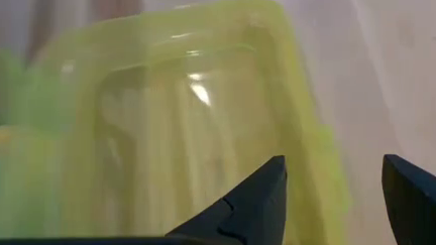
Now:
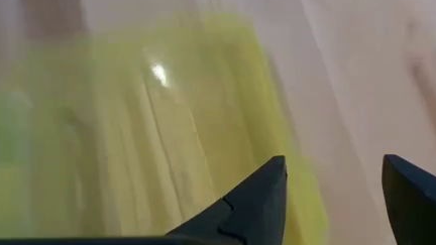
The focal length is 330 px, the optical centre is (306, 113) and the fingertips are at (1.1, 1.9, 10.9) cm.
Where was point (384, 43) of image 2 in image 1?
[434, 42]
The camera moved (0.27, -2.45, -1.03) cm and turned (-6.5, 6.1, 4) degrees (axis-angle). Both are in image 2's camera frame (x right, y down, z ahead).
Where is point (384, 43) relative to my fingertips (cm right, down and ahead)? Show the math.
In image 1: (434, 42)
Lens distortion: small
With the camera's turn undone = (434, 42) rotated by (6.5, -6.1, -4) degrees = (392, -3)
Parallax in y = -3 - 43 = -46 px
Pixels from centre = -3 - 113 = -116 px
Depth = (focal length * move down - pixels from centre * move ahead) / parallax = (330 * (-2.45) - (-116) * (-1.03)) / (-46) = (-808.5 - 119.48) / (-46) = -927.98 / (-46) = 20.2 cm
Right of the camera = (x - centre x) * depth / focal length = (384 - 306) * 20.2 / 330 = 4.8 cm
Down from the camera = (y - centre y) * depth / focal length = (43 - 113) * 20.2 / 330 = -4.3 cm
Offset = (right, down, depth) - fingertips = (4.8, -4.3, 20.2) - (1.1, 1.9, 10.9) = (3.7, -6.2, 9.3) cm
Between the fingers? no
